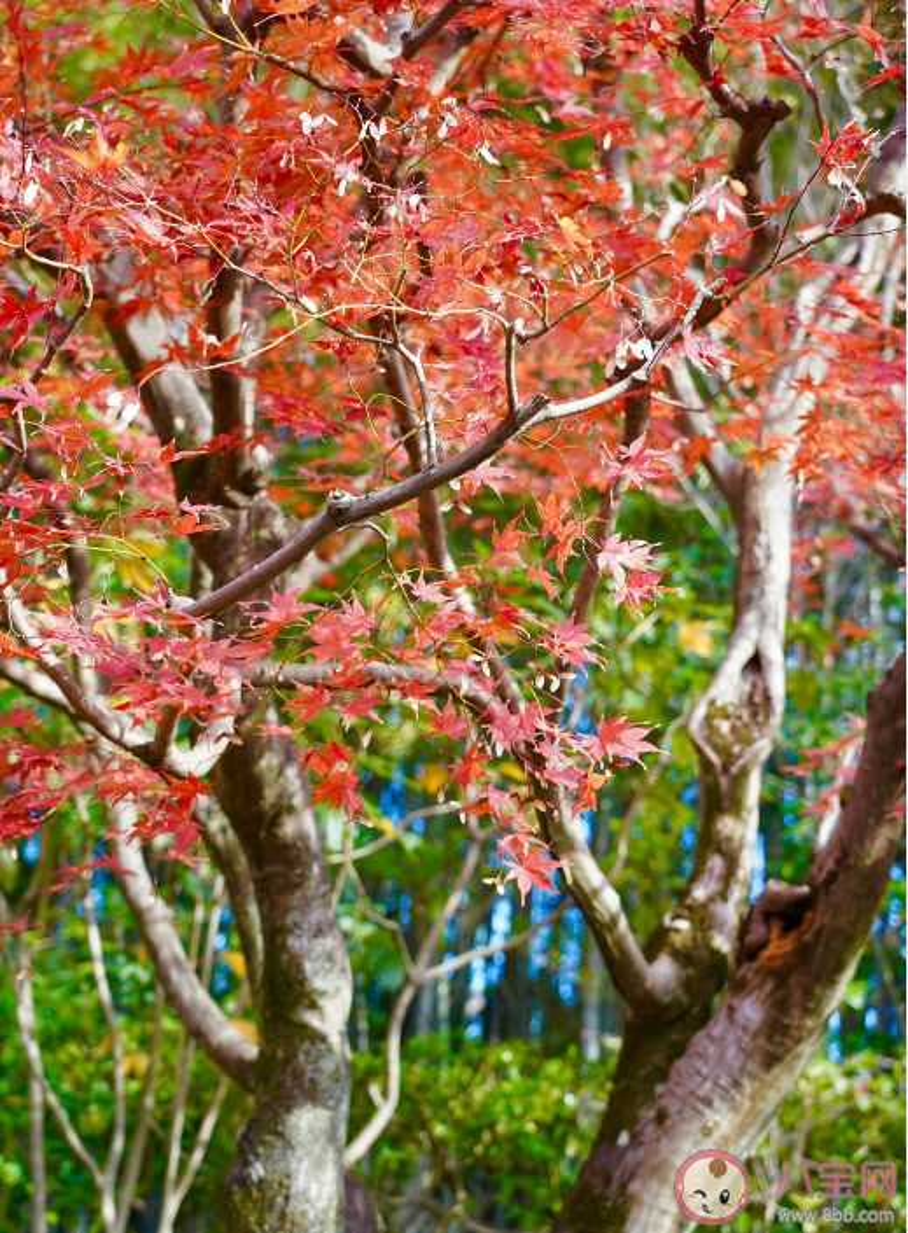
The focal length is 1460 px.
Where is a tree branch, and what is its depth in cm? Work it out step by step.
Location: (175, 959)
Edges: (112, 805), (249, 1088)
Span in pixels = √((249 − 112)² + (1088 − 805)²) = 314 px
Physical span ≈ 44.0 cm
Distance = focal length × physical span ÷ span in pixels = 1460 × 44.0 ÷ 314 = 204.6 cm
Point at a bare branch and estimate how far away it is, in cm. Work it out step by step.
Location: (403, 1010)
Edges: (347, 1167), (476, 838)
Span in pixels = √((476 − 347)² + (1167 − 838)²) = 353 px
Physical span ≈ 55.7 cm
Distance = focal length × physical span ÷ span in pixels = 1460 × 55.7 ÷ 353 = 230.4 cm
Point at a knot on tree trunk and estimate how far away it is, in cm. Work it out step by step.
Location: (777, 922)
Edges: (749, 962), (800, 887)
Span in pixels = √((800 − 749)² + (962 − 887)²) = 91 px
Physical span ≈ 12.2 cm
Distance = focal length × physical span ÷ span in pixels = 1460 × 12.2 ÷ 91 = 195.7 cm
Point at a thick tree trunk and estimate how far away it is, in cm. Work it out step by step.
Location: (291, 1004)
Edges: (273, 742), (301, 1232)
Span in pixels = √((301 − 273)² + (1232 − 742)²) = 491 px
Physical span ≈ 62.7 cm
Distance = focal length × physical span ÷ span in pixels = 1460 × 62.7 ÷ 491 = 186.4 cm
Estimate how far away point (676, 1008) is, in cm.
193.8
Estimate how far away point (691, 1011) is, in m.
1.943
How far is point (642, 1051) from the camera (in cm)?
194.1
